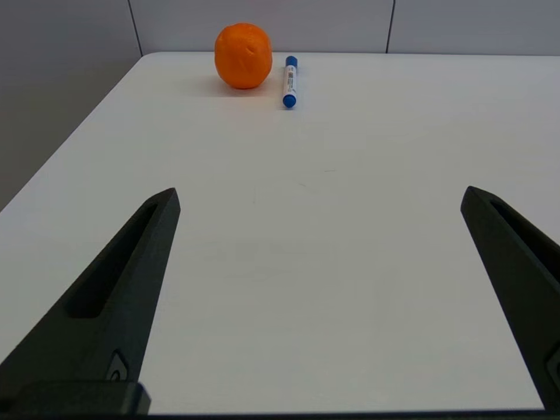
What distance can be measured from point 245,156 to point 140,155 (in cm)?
10.5

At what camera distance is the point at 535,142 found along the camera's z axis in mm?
388

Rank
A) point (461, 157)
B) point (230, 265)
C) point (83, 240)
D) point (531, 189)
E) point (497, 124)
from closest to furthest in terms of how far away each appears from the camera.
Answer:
point (230, 265) < point (83, 240) < point (531, 189) < point (461, 157) < point (497, 124)

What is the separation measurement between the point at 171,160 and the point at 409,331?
0.27 meters

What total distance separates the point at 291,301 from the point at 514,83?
0.48m

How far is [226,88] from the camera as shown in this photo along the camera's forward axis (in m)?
0.51

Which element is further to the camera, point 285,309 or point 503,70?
point 503,70

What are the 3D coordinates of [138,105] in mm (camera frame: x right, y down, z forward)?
(-172, -127, 468)

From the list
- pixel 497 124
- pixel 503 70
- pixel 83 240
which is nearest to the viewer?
pixel 83 240

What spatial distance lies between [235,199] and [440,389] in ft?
0.68

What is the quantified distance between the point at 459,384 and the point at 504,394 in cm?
2.3

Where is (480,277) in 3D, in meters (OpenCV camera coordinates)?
(0.138, 0.046, 0.251)

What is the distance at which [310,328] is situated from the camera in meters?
0.23

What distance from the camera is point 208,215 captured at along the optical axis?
30.7 centimetres

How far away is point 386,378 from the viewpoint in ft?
0.65

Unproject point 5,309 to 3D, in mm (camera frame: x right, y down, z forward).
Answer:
(-172, 63, 242)

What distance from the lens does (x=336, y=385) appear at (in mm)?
198

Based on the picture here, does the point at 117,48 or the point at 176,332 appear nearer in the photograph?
the point at 176,332

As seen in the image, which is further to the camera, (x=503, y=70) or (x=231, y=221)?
(x=503, y=70)

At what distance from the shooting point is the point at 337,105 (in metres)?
0.46

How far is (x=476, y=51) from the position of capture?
23.78 inches

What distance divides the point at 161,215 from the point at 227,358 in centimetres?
13.6

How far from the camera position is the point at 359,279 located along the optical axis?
0.25m
